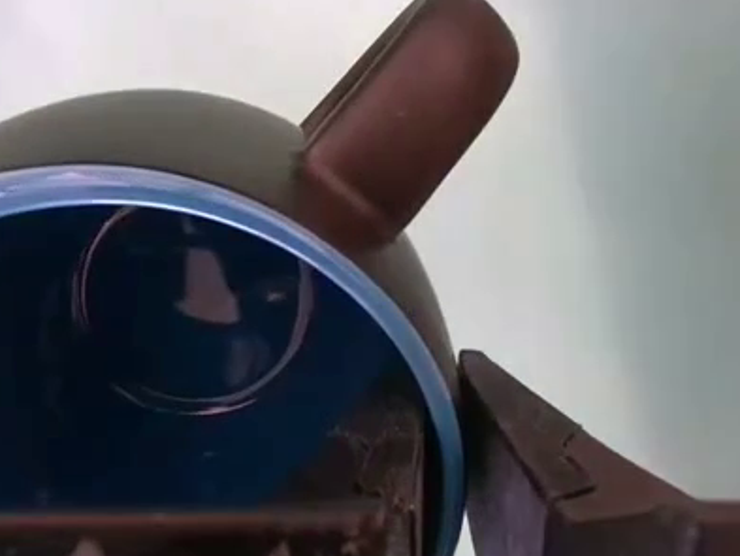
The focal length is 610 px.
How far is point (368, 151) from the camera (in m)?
0.087
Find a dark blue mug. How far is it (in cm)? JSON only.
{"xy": [115, 359], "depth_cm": 14.0}
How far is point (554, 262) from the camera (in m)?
0.293
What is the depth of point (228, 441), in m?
0.140
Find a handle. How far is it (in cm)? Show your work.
Position in the image: (407, 114)
Edge pixels: (356, 64), (459, 155)
Size in the image = sqrt((459 - 356)^2 + (155 - 64)^2) = 137 px
Actual size ≈ 2.0 cm
Depth = focal length * actual size / size in the image = 610 * 2.0 / 137 = 8.9 cm
